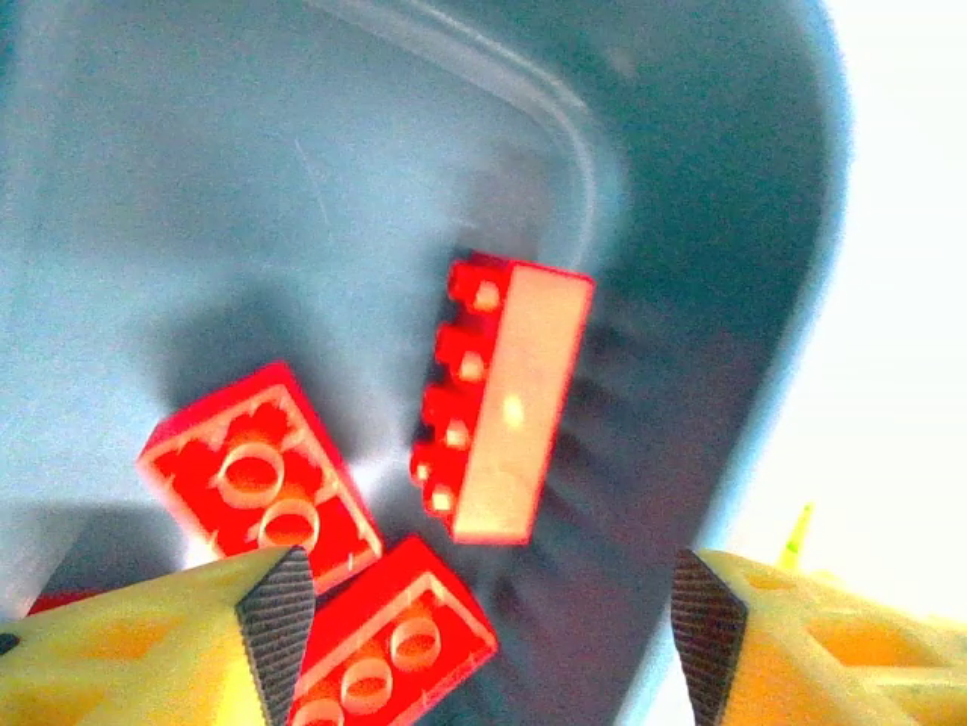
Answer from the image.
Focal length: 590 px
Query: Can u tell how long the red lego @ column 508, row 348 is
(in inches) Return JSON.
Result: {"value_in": 2.5}
